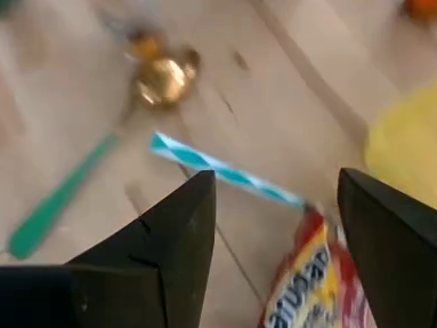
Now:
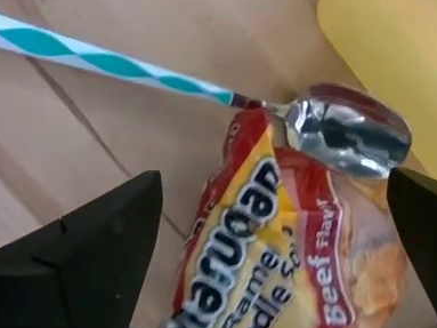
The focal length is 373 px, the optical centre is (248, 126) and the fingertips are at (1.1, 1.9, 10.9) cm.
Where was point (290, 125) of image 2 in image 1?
[339, 227]
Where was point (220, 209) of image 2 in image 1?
[291, 273]
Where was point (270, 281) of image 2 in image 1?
[318, 323]
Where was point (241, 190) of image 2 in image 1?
[305, 262]
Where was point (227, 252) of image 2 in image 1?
[293, 298]
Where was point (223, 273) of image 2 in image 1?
[289, 311]
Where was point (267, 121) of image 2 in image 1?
[324, 222]
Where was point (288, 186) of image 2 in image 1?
[335, 266]
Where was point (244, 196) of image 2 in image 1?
[307, 266]
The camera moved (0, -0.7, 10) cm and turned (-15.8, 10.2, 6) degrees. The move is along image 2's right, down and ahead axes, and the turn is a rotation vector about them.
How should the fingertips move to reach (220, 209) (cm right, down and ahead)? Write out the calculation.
Match in image 1: (291, 273)
Lens distortion: small
Without the rotation = (291, 273) rotated by (15.8, -10.2, -6) degrees = (232, 161)
Parallax in y = 161 - 209 = -48 px
Pixels from centre = 161 - 126 = 35 px
Depth = (focal length * move down - pixels from centre * move ahead) / parallax = (373 * (-0.7) - 35 * 10) / (-48) = (-261.1 - 350) / (-48) = -611.1 / (-48) = 12.7 cm
Right of the camera = (x - centre x) * depth / focal length = (220 - 248) * 12.7 / 373 = -1.0 cm
Down from the camera = (y - centre y) * depth / focal length = (209 - 126) * 12.7 / 373 = 2.8 cm
Offset = (right, down, depth) - fingertips = (-1.0, 2.8, 12.7) - (1.1, 1.9, 10.9) = (-2.1, 0.9, 1.8) cm
Between the fingers? maybe
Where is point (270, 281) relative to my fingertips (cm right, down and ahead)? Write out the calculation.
Match in image 1: (318, 323)
Lens distortion: small
Without the rotation = (318, 323) rotated by (15.8, -10.2, -6) degrees = (260, 199)
Parallax in y = 199 - 281 = -82 px
Pixels from centre = 199 - 126 = 73 px
Depth = (focal length * move down - pixels from centre * move ahead) / parallax = (373 * (-0.7) - 73 * 10) / (-82) = (-261.1 - 730) / (-82) = -991.1 / (-82) = 12.1 cm
Right of the camera = (x - centre x) * depth / focal length = (270 - 248) * 12.1 / 373 = 0.7 cm
Down from the camera = (y - centre y) * depth / focal length = (281 - 126) * 12.1 / 373 = 5.0 cm
Offset = (right, down, depth) - fingertips = (0.7, 5.0, 12.1) - (1.1, 1.9, 10.9) = (-0.4, 3.1, 1.2) cm
Between the fingers? no
